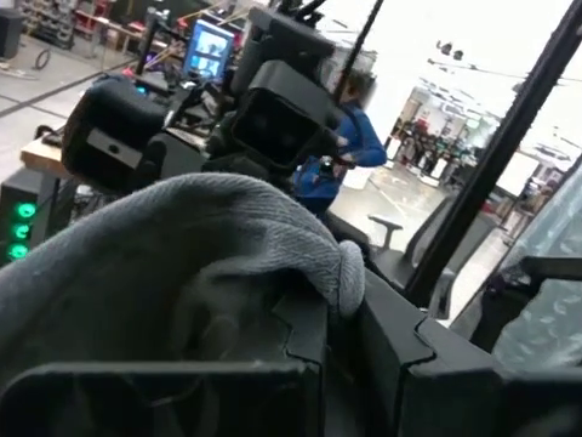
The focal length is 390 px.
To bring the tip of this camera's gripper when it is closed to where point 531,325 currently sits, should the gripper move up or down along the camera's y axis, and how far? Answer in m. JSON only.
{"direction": "down", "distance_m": 0.604}

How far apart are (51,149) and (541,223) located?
2646 mm

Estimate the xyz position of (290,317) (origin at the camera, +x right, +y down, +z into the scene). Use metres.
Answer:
(0.000, 0.019, 0.075)

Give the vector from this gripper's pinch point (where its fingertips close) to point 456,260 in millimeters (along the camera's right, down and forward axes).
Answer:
(975, 230, 2205)

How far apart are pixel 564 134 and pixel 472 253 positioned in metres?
2.749

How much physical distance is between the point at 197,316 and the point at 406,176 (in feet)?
18.680

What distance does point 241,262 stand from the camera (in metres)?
0.099

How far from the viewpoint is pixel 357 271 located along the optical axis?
9.2 centimetres

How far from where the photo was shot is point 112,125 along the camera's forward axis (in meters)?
0.223

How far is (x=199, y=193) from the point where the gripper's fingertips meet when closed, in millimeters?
45

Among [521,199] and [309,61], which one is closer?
[309,61]

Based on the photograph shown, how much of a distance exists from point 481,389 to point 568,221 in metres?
2.646

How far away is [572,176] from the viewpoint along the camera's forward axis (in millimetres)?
2298

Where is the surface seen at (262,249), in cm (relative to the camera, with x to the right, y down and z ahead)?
(-0.7, 0.8, 9.7)

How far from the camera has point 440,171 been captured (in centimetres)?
532.0

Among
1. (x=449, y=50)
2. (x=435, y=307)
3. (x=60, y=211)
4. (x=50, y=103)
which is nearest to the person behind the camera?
(x=60, y=211)

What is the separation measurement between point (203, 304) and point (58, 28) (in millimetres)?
6537

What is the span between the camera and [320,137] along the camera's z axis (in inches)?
9.56

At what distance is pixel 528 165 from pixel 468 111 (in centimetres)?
103.4

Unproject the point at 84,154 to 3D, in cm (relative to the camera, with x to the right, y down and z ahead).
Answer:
(-11.8, -3.6, 22.6)

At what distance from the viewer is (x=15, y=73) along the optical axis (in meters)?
4.619

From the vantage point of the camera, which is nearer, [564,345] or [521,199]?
[564,345]

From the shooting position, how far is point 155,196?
3.72 inches

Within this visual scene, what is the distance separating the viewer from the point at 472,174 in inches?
23.64

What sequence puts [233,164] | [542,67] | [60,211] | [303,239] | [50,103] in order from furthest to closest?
[50,103] → [60,211] → [542,67] → [233,164] → [303,239]

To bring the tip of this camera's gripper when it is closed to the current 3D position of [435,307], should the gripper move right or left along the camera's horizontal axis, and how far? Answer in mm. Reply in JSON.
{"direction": "right", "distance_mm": 850}

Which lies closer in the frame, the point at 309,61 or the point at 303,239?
the point at 303,239
